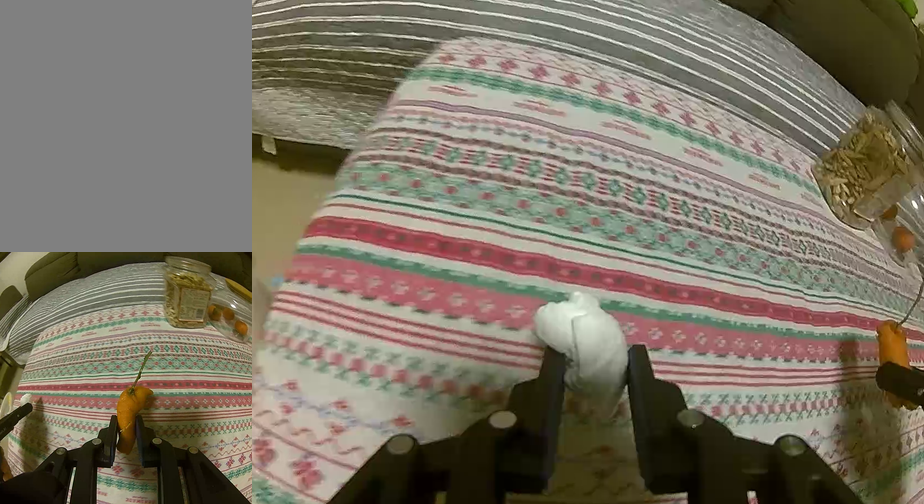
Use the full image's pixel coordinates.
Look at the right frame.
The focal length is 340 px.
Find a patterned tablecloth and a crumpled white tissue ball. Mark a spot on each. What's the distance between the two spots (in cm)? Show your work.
Patterned tablecloth: pixel (610, 211), depth ~ 20.5 cm
Crumpled white tissue ball: pixel (584, 345), depth ~ 10.8 cm
Difference across the image ~ 6.1 cm
Depth difference = 20.5 - 10.8 = 9.7 cm
Distance = sqrt(difference across the image**2 + depth difference**2) = sqrt(6.1**2 + 9.7**2) = 11.5 cm
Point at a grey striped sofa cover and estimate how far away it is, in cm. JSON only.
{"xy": [500, 24], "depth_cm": 27.4}
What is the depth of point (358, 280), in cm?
13.6
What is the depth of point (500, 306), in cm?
15.5
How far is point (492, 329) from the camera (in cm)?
14.8
